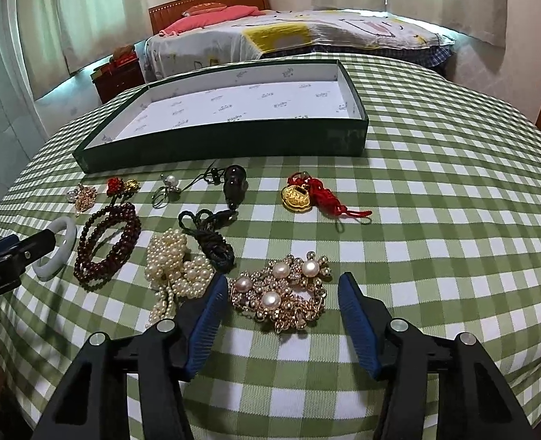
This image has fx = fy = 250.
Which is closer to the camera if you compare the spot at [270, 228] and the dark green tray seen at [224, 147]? The spot at [270, 228]
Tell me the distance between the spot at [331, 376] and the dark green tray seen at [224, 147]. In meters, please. About 0.188 m
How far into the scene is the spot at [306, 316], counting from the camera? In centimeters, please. About 11.3 cm
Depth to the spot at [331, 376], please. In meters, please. About 0.094 m
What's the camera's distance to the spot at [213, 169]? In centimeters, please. About 20.0 cm
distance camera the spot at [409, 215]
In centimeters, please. About 14.9 cm
